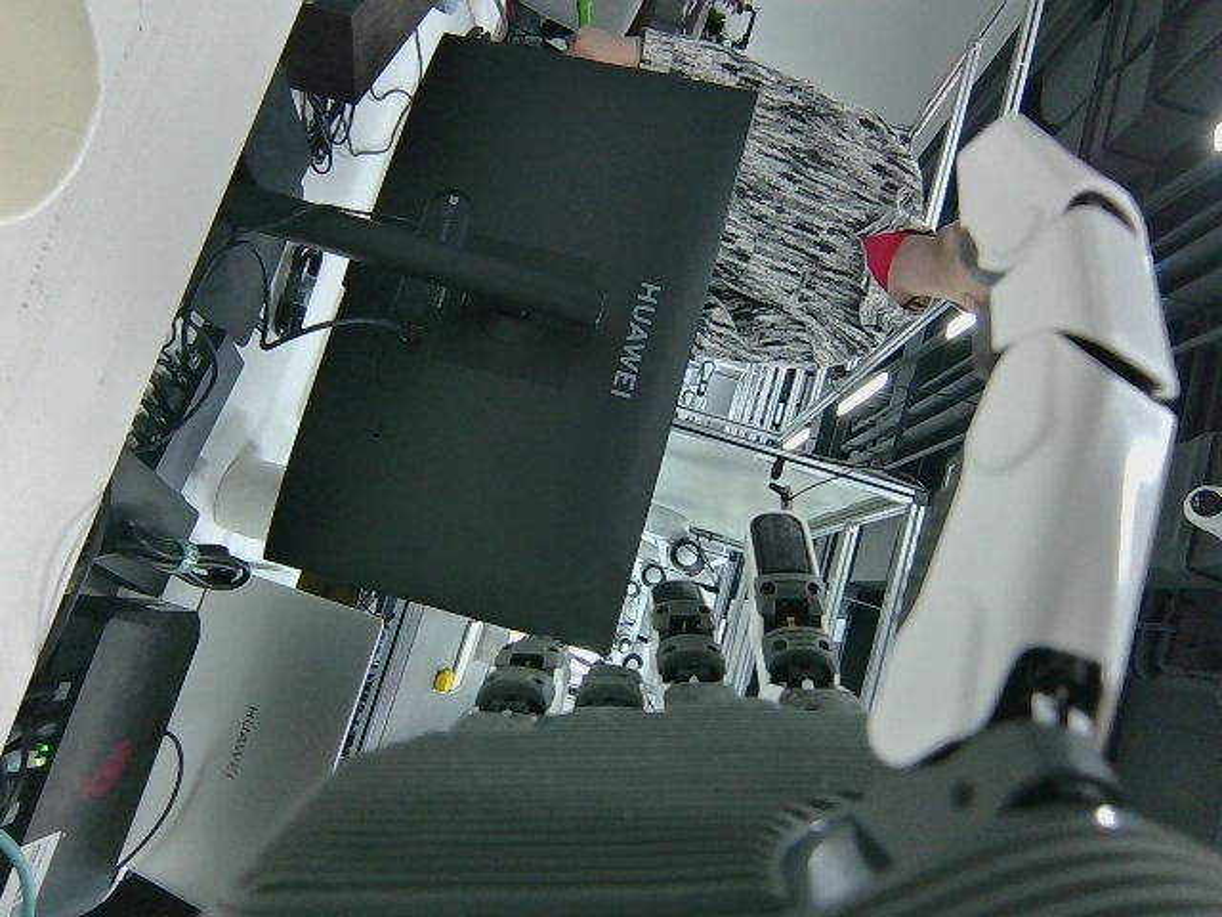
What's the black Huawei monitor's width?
31.4 cm.
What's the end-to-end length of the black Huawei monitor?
52.2 cm.
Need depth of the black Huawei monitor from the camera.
75.2 cm.
